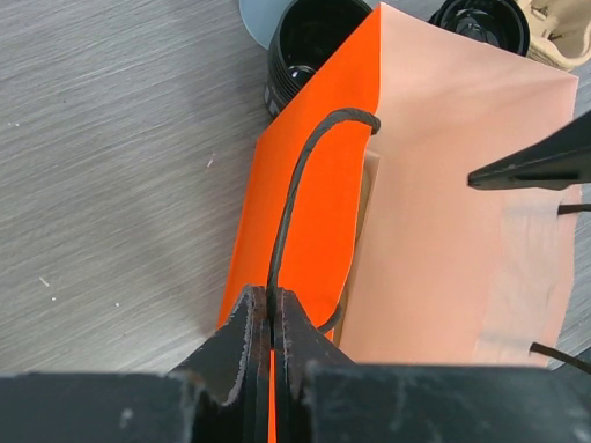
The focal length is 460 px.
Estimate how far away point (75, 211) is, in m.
0.418
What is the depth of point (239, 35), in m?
0.457
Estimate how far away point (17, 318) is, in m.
0.404
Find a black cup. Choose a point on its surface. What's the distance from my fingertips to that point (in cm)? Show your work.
Where the fingertips would meet: pixel (269, 295), depth ~ 14.9 cm
Black cup: pixel (482, 14), depth ~ 42.7 cm
Forward = object depth - fingertip depth = 42.7 - 14.9 = 27.8 cm
Right of the fingertips ~ 19.6 cm
Down from the fingertips ~ -23.2 cm
Distance = sqrt(forward**2 + right**2 + down**2) = sqrt(27.8**2 + 19.6**2 + (-23.2)**2) = 41.2 cm
